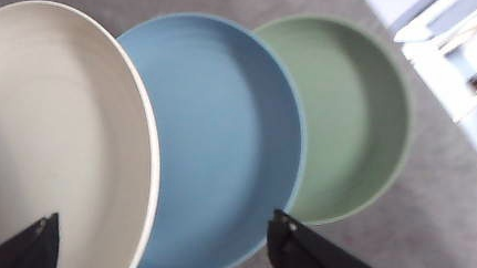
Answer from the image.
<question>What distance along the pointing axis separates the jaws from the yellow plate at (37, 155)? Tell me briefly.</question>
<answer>Roughly 17.8 cm ahead of the tips.</answer>
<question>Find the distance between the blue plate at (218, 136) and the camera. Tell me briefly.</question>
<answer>The camera is 38.4 cm from the blue plate at (218, 136).</answer>
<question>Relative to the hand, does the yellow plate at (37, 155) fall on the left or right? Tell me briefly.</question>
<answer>Should be left.</answer>
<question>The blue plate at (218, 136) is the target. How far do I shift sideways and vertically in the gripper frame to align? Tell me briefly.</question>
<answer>It's 4.0 cm right and 7.0 cm down.</answer>
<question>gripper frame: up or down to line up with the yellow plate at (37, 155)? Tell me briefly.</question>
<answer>It's down.</answer>
